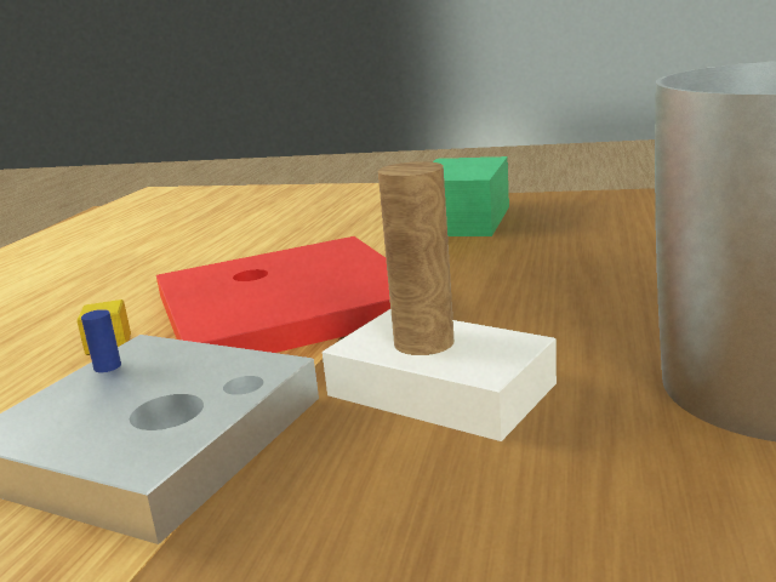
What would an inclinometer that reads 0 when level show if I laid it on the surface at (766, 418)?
Roughly 85 deg
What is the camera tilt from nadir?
Roughly 70 deg
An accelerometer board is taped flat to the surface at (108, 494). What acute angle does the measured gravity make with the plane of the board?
Roughly 0 deg
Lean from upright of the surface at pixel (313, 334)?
Roughly 0 deg
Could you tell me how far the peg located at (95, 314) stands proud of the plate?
Roughly 22 mm
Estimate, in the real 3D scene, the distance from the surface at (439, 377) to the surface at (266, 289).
Roughly 149 mm
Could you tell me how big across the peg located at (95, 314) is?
Roughly 11 mm
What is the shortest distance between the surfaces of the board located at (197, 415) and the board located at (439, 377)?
Roughly 4 mm
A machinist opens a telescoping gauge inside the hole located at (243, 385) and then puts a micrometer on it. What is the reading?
Roughly 15 mm
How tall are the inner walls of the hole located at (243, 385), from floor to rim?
Roughly 4 mm
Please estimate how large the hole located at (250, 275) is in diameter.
Roughly 19 mm
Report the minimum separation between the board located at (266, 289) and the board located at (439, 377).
Roughly 25 mm
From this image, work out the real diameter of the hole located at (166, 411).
Roughly 25 mm
